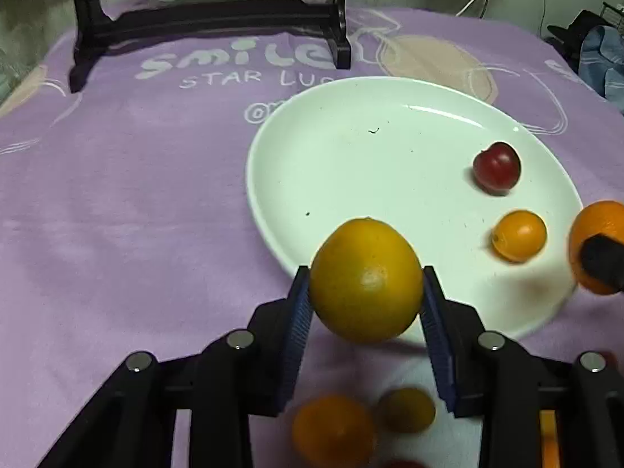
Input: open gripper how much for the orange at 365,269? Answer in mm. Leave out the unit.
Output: 38
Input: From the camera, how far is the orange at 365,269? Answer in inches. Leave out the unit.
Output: 3.9
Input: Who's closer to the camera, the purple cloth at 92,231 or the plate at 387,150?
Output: purple cloth
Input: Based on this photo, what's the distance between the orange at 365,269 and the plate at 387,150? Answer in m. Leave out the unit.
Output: 0.203
